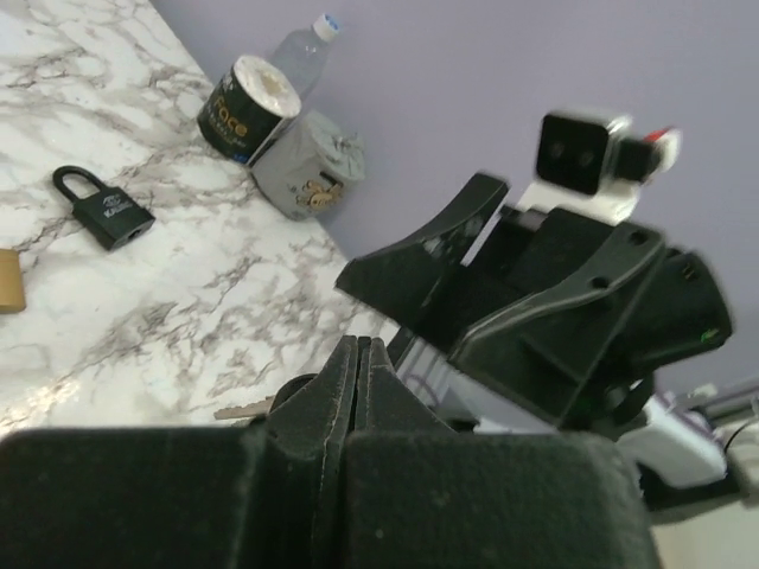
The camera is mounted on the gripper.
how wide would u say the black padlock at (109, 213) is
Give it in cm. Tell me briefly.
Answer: To grasp the black padlock at (109, 213), the gripper must open about 4.7 cm.
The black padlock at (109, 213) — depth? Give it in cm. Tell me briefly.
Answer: The depth of the black padlock at (109, 213) is 42.9 cm.
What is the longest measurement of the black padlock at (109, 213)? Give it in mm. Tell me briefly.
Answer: From one end to the other, the black padlock at (109, 213) is roughly 94 mm.
